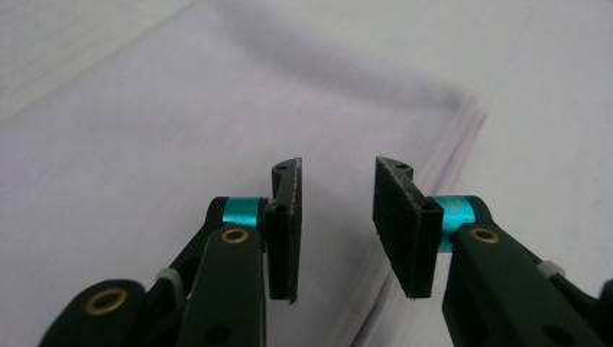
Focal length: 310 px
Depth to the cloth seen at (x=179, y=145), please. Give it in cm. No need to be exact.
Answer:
17 centimeters
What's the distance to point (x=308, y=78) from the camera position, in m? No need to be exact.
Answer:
0.20 meters
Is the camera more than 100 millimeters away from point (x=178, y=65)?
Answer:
yes
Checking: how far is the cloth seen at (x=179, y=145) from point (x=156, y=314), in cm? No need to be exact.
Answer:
13 centimeters
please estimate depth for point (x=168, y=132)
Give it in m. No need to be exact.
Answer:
0.18 meters
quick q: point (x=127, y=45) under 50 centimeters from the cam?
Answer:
yes
